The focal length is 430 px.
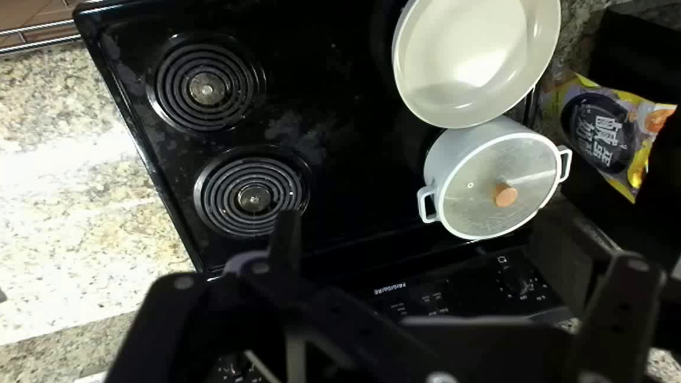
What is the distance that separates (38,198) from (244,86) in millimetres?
428

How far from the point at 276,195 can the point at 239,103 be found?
0.20 metres

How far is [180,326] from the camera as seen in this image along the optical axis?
92 millimetres

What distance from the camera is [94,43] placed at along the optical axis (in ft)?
2.02

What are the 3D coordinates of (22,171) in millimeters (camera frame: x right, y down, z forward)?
(-545, -34, 738)

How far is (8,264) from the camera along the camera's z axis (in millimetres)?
835

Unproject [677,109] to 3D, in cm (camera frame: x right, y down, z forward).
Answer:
(52.3, -12.8, 67.3)

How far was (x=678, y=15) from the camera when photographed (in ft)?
2.39

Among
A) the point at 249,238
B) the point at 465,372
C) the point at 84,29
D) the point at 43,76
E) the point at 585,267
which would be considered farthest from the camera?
the point at 249,238

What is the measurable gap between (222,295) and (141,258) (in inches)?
34.79

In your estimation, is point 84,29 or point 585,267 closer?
point 585,267

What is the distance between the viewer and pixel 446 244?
0.92 m

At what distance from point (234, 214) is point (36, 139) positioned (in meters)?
0.35

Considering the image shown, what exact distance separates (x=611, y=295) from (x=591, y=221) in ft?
3.14

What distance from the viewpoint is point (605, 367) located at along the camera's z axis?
74mm

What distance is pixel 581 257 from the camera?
5.09 inches

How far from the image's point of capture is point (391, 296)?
0.84 metres

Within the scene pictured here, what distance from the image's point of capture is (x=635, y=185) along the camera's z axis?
738 millimetres

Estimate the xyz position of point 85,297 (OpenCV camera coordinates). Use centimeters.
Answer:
(-54.3, 22.7, 92.3)

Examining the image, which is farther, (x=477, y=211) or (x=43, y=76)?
(x=477, y=211)

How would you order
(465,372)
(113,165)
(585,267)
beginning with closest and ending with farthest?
(465,372), (585,267), (113,165)

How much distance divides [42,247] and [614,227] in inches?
44.03
